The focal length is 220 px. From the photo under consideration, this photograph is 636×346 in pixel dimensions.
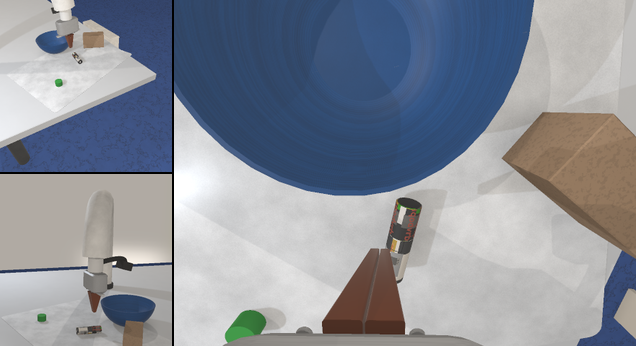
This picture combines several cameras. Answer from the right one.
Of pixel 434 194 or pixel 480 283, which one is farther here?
pixel 480 283

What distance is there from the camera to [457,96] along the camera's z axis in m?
0.137

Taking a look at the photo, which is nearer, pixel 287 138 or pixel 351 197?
pixel 287 138

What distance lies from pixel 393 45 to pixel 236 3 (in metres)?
0.090

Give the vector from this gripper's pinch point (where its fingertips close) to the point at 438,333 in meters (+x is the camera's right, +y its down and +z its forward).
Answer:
(0.049, 0.116, 0.094)

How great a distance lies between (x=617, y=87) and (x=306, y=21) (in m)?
0.226

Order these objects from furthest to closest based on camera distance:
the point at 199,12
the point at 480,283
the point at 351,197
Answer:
the point at 480,283
the point at 351,197
the point at 199,12

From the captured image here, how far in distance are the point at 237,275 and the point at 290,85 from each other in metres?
0.178

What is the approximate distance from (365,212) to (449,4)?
0.514 feet

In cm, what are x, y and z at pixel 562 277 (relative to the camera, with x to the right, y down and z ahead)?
(15.1, 10.0, 21.5)

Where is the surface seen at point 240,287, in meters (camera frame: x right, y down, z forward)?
(-0.151, 0.106, 0.207)

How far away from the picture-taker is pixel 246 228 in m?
0.191

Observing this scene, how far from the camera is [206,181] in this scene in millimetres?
179

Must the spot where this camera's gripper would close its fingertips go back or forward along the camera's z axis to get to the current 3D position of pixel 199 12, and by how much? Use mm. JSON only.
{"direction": "back", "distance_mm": 24}

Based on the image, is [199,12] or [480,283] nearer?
[199,12]

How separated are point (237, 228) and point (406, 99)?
0.581 feet

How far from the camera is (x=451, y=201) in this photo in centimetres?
19.0

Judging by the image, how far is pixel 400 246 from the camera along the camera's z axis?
176 millimetres

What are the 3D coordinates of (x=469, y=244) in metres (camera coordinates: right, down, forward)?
(0.058, 0.064, 0.202)

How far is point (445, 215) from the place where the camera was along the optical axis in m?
0.193

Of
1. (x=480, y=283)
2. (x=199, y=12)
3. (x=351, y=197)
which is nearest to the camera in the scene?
(x=199, y=12)

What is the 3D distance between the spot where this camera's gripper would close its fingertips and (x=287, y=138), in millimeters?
89

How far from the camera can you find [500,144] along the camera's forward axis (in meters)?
0.178

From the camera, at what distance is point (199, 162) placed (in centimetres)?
17.4

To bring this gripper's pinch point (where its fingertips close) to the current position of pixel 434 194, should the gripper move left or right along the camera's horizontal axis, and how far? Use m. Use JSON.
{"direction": "right", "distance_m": 0.039}

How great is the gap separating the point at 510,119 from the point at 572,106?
0.047 meters

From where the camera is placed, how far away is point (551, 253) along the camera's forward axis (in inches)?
8.16
